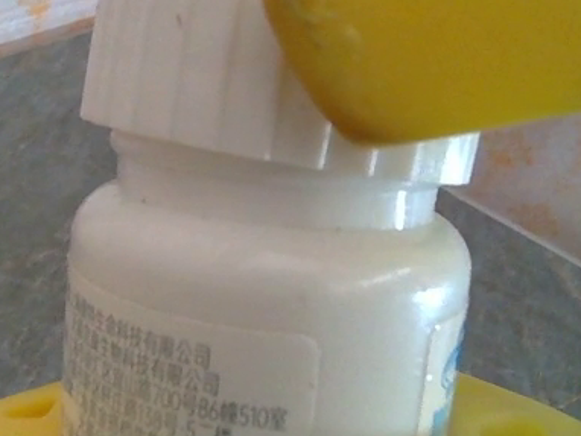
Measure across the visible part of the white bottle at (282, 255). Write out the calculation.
Physical size ≈ 4.2 cm
Edges: (69, 243), (470, 266)
Size in the image = √((470 − 69)² + (266 − 243)²) = 402 px
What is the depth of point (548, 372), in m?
0.47
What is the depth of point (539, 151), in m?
0.66
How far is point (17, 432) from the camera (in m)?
0.07
